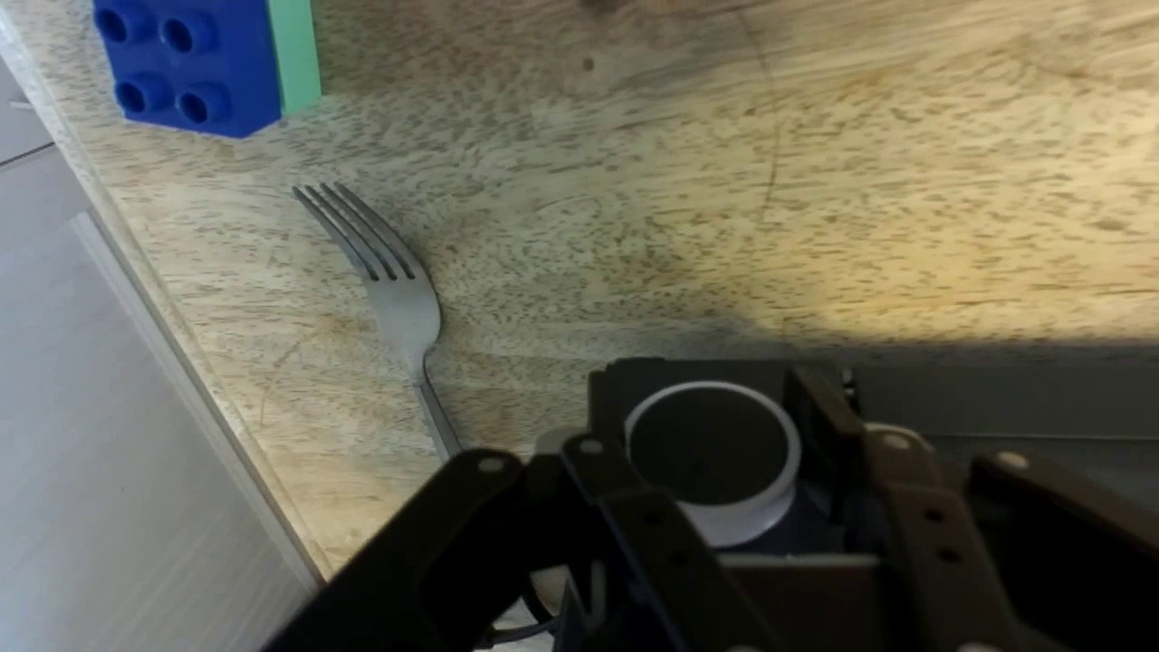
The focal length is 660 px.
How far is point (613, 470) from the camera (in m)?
0.117
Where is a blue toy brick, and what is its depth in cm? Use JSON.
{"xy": [192, 67], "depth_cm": 15.9}
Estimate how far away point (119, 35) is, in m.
0.156
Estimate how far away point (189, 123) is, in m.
0.164
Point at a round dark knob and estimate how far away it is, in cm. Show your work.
Pixel: (706, 445)
Endpoints: (662, 388), (784, 516)
Apparent size = sqrt((784 - 662)^2 + (516 - 388)^2) = 177 px
Real size: about 4.4 cm
Depth = focal length * real size / apparent size = 660 * 4.4 / 177 = 16.4 cm
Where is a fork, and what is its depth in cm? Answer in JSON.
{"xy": [405, 312], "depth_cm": 24.4}
